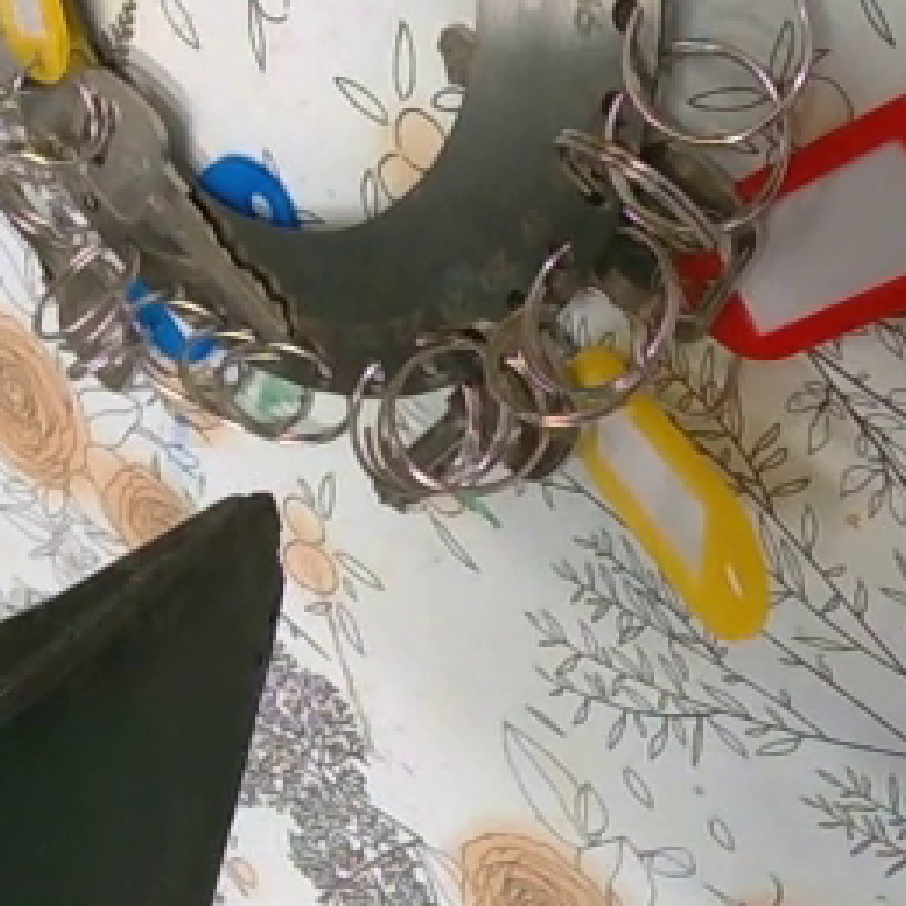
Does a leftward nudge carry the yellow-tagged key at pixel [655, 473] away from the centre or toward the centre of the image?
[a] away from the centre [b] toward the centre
b
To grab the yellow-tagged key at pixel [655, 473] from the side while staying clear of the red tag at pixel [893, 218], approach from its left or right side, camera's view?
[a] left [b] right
a
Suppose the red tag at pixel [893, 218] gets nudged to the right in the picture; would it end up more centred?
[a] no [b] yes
a
